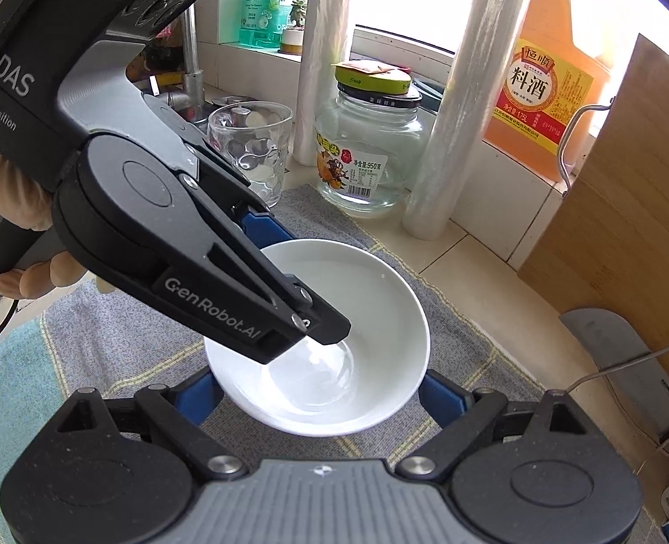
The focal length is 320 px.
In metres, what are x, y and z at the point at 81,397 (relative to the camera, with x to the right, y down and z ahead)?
(-0.072, 0.035, 0.068)

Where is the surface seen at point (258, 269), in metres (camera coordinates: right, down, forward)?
(-0.023, -0.001, 0.098)

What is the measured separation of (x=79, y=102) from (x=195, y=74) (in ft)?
1.579

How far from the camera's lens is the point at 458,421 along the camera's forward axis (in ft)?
0.235

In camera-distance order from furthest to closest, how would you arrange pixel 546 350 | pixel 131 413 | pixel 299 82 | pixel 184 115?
pixel 184 115 → pixel 299 82 → pixel 546 350 → pixel 131 413

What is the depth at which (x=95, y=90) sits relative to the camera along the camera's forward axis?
72 mm

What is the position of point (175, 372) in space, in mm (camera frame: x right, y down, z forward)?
(-110, 69, 201)

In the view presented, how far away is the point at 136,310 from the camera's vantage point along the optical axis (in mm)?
228

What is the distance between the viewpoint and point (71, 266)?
0.310 feet

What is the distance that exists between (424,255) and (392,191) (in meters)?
0.072

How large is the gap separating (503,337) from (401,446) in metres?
0.145

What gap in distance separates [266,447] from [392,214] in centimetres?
27.2

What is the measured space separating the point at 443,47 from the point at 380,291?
1.467 ft

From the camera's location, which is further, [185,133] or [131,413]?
[185,133]

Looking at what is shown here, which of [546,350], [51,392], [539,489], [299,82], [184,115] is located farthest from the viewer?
[184,115]

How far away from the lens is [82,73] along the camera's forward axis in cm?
6.1

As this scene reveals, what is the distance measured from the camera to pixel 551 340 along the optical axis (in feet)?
0.888

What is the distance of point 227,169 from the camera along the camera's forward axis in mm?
159

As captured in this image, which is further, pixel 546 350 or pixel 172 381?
pixel 546 350

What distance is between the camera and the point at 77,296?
0.219 m

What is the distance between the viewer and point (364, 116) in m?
0.279

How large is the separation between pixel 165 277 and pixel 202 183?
0.096 m

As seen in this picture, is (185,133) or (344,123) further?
(344,123)
